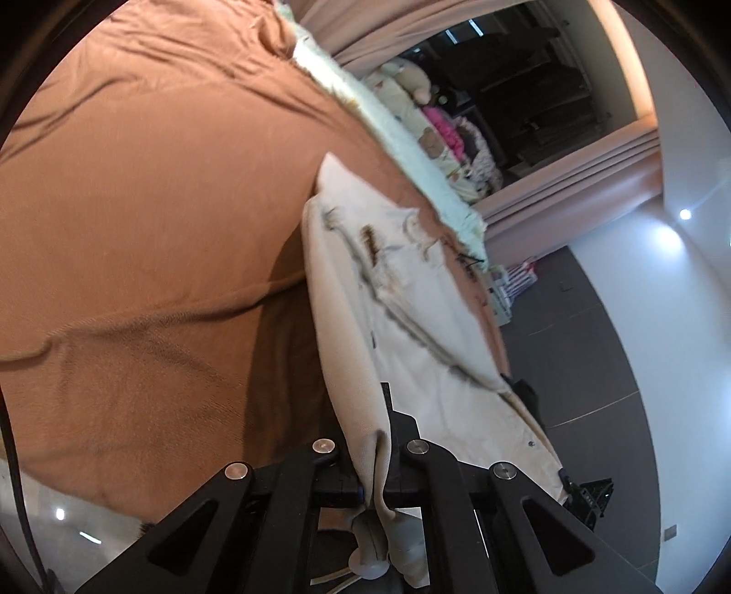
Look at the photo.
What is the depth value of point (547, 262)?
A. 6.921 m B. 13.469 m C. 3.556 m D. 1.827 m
D
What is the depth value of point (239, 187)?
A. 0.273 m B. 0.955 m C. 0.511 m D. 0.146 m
A
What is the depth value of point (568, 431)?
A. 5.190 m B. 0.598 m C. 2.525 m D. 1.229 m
D
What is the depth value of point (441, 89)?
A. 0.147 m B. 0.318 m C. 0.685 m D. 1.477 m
D
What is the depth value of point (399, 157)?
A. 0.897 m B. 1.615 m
A
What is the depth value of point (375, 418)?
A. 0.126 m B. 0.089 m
B
